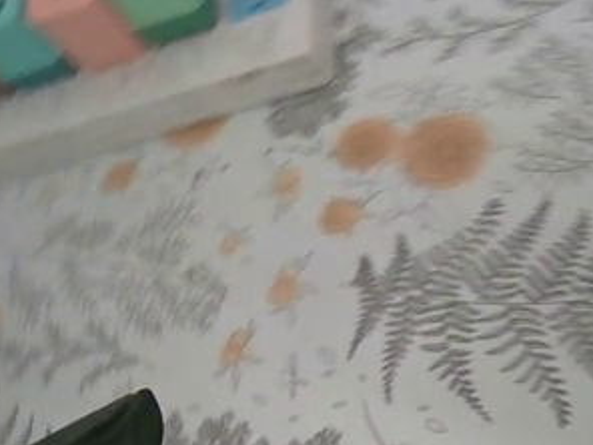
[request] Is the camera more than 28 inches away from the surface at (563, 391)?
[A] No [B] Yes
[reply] A
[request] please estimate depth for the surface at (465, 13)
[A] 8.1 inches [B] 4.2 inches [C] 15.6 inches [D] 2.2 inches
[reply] C
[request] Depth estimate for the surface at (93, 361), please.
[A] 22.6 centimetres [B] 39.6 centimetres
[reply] B
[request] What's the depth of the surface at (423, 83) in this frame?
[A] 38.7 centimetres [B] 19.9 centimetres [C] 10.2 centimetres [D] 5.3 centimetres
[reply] A
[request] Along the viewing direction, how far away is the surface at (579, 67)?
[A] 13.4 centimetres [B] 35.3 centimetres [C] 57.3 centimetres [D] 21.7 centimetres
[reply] B
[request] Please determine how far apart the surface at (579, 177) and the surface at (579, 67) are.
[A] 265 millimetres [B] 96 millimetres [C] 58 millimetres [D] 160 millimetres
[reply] C
